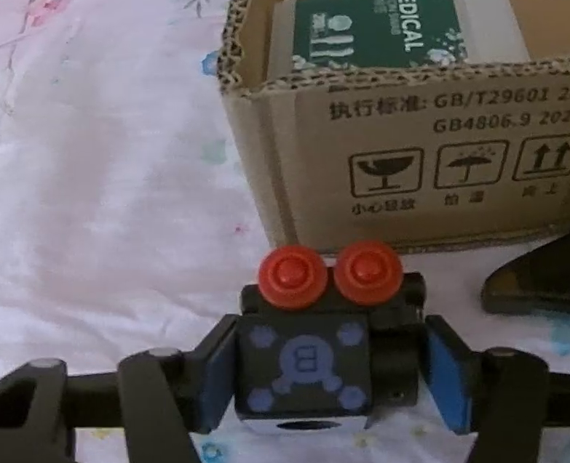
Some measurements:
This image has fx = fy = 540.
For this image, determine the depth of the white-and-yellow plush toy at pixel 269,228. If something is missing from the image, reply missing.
missing
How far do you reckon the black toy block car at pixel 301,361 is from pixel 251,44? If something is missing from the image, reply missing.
8.5 centimetres.
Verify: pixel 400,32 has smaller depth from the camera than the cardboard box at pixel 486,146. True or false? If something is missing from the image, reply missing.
False.
